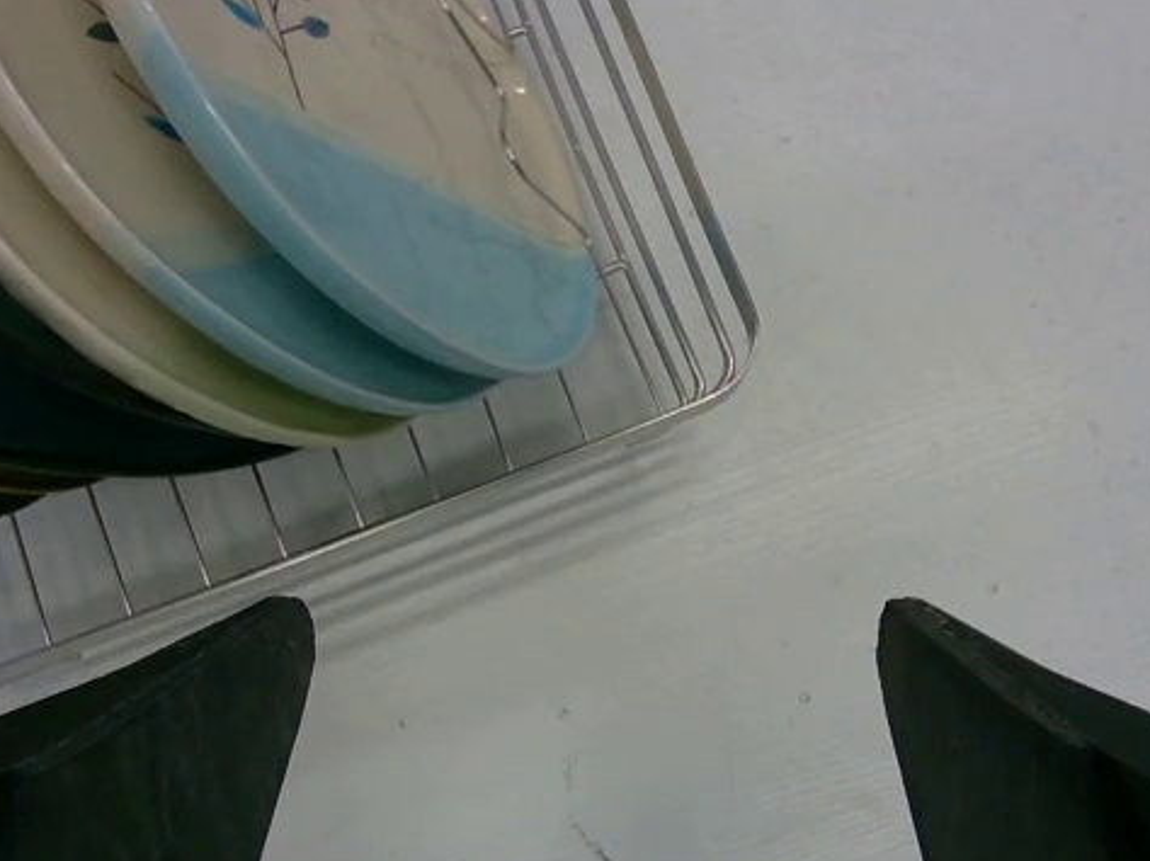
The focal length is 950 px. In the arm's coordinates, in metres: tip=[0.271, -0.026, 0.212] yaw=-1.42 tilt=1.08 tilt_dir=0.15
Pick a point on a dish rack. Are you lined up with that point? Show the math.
Dish rack: pixel (105, 568)
Spot straight below the gripper: (612, 666)
Gap right in the picture ≈ -0.196 m
Gap up in the picture ≈ 0.038 m
Picture right, in the arm's axes = (cos(yaw), sin(yaw)) = (cos(-1.42), sin(-1.42)) = (0.150, -0.989)
Picture up, in the arm's axes = (-sin(yaw), cos(yaw)) = (0.989, 0.150)
Move = gap right × picture right + gap up × picture up = -0.196 × (0.150, -0.989) + 0.038 × (0.989, 0.150) = (0.008, 0.200) m
New position = tip + move = (0.271, -0.026) + (0.008, 0.200) = (0.279, 0.174) m
Length of the move = √(0.008² + 0.200²) = 0.200 m
Lined up (within 0.02 m)? 0.200 ≥ 0.02, so no
